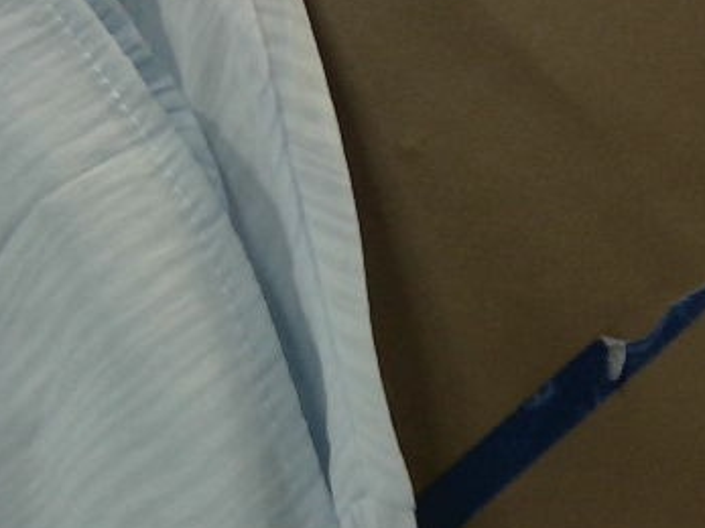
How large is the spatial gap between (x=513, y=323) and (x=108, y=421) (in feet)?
0.275

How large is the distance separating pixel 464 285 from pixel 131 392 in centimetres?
7.1

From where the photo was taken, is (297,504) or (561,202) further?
(561,202)

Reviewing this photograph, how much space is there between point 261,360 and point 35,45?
0.088 meters

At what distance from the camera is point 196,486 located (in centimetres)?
17.9

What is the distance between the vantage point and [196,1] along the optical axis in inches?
7.29

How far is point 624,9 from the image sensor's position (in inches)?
7.52

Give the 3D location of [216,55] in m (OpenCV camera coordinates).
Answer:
(-0.027, -0.042, 0.184)

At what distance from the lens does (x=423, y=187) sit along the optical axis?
195mm

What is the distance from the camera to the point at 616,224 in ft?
0.630

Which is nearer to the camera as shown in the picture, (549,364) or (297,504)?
(297,504)

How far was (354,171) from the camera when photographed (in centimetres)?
19.7

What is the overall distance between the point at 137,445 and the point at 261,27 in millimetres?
85

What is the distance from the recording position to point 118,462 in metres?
0.188

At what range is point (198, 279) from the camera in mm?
182

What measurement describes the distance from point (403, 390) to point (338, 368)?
3.5 cm

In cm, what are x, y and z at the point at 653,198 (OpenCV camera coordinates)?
(5.9, -1.3, 19.1)

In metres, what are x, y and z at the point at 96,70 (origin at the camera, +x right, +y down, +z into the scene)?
(-0.055, -0.042, 0.197)

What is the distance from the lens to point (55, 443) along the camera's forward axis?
0.196 metres

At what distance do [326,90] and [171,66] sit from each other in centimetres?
3.7
